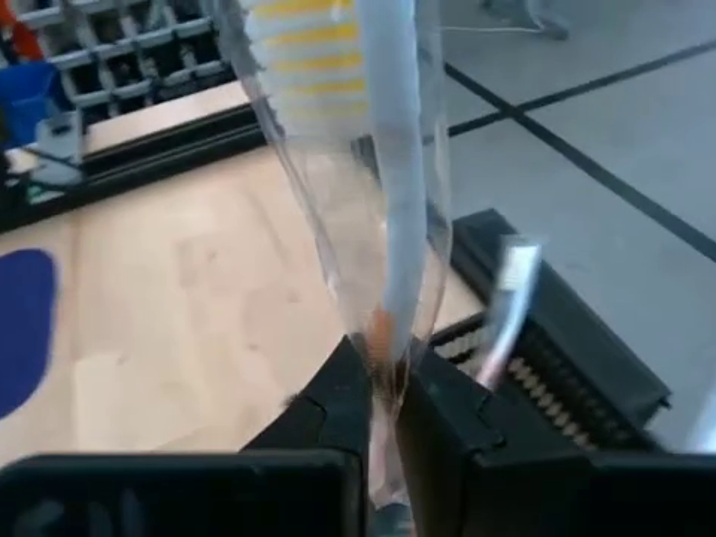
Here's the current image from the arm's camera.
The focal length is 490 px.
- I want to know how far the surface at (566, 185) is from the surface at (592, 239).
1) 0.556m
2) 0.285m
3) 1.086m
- 2)
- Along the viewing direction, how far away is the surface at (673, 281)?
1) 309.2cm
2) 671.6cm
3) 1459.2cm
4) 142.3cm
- 4)
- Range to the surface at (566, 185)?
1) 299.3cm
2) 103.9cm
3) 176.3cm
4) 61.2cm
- 3)
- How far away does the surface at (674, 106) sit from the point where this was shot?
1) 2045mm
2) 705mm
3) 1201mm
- 1)
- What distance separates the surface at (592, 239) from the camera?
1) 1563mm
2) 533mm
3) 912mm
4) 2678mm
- 1)
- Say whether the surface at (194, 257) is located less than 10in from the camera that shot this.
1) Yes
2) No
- 2)
